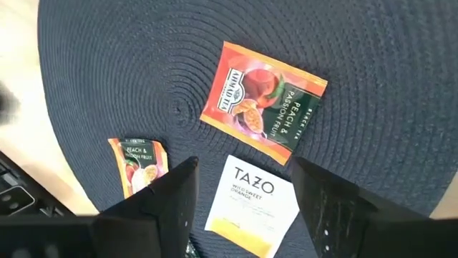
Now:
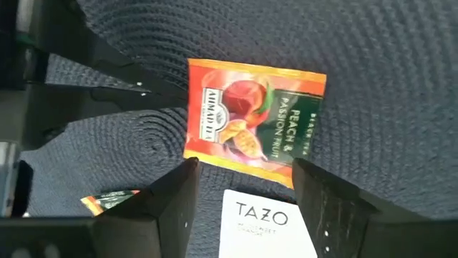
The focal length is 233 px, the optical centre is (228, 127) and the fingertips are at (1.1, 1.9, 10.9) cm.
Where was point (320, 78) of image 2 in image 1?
[322, 83]
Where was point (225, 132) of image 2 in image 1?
[238, 107]
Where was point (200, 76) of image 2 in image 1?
[229, 57]
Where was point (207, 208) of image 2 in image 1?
[211, 168]
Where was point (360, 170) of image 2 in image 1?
[340, 160]
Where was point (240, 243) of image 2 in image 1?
[232, 202]
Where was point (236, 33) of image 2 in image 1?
[267, 30]
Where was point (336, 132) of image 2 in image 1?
[328, 127]
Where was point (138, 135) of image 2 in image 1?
[168, 96]
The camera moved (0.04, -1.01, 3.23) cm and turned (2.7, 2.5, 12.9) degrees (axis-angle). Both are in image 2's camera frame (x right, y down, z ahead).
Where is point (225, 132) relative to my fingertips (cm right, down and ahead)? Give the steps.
Match in image 1: (238, 107)
Lens distortion: small
Corrected for the turn = (238, 107) rotated by (-2.7, -2.5, -12.9) degrees = (224, 117)
Shift in y = 117 - 132 = -15 px
Pixels from centre = 117 - 127 = -10 px
Depth = (focal length * move down - pixels from centre * move ahead) / shift = (233 * (-1.01) - (-10) * 3.23) / (-15) = (-235.33 - (-32.3)) / (-15) = -203.03 / (-15) = 13.5 cm
Right of the camera = (x - centre x) * depth / focal length = (225 - 228) * 13.5 / 233 = -0.2 cm
Down from the camera = (y - centre y) * depth / focal length = (132 - 127) * 13.5 / 233 = 0.3 cm
From the fingertips = (right, down, depth) - fingertips = (-0.2, 0.3, 13.5) - (1.1, 1.9, 10.9) = (-1.3, -1.6, 2.6) cm
Between the fingers? no
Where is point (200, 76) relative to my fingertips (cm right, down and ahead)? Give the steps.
Match in image 1: (229, 57)
Lens distortion: small
Corrected for the turn = (229, 57) rotated by (-2.7, -2.5, -12.9) degrees = (205, 71)
Shift in x = 205 - 200 = 5 px, too small to triangulate
Depth ≈ 13.6 cm
Right of the camera = (x - centre x) * depth / focal length = (200 - 228) * 13.6 / 233 = -1.6 cm
Down from the camera = (y - centre y) * depth / focal length = (76 - 127) * 13.6 / 233 = -3.0 cm
From the fingertips = (right, down, depth) - fingertips = (-1.6, -3.0, 13.6) - (1.1, 1.9, 10.9) = (-2.7, -4.9, 2.7) cm
Between the fingers? no
